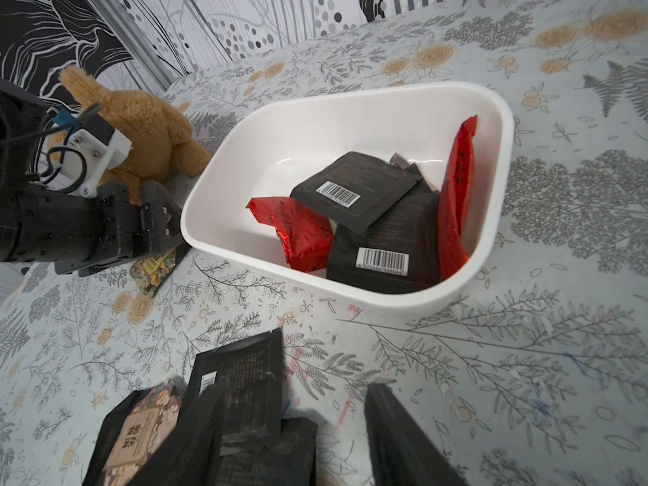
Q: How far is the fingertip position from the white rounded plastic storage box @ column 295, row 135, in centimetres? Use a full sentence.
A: From the fingertips, the distance to the white rounded plastic storage box @ column 295, row 135 comes to 25.7 cm.
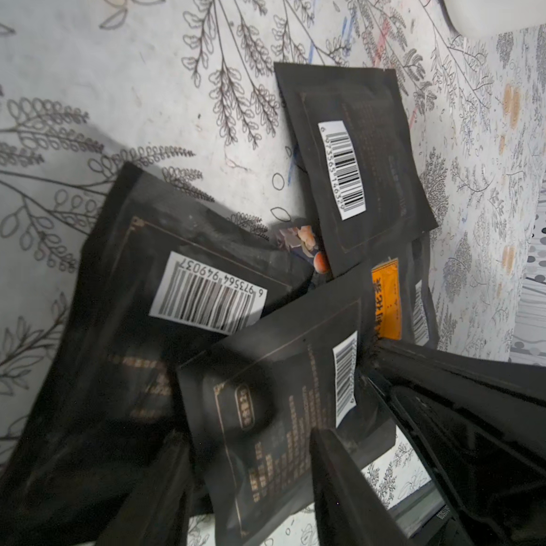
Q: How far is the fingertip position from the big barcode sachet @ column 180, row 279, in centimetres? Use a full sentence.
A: From the fingertips, the distance to the big barcode sachet @ column 180, row 279 comes to 5.1 cm.
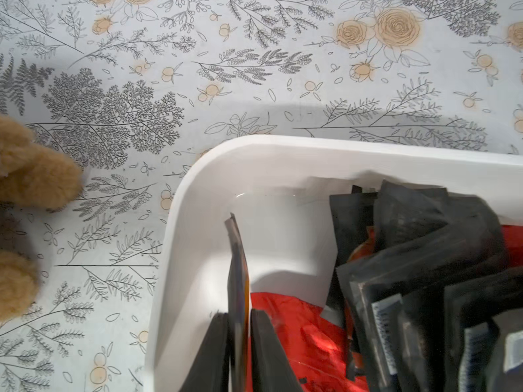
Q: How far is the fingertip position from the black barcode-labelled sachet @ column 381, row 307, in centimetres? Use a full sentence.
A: From the fingertips, the distance to the black barcode-labelled sachet @ column 381, row 307 comes to 7.1 cm.
